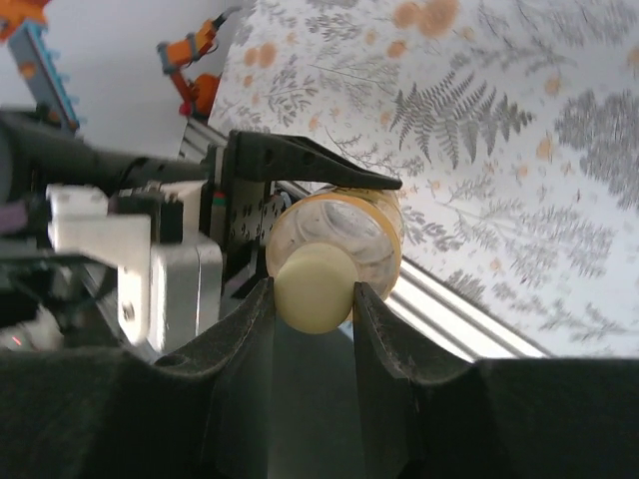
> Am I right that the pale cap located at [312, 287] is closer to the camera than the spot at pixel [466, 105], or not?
yes
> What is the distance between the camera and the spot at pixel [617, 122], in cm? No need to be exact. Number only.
33
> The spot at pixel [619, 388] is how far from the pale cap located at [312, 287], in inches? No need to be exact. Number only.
4
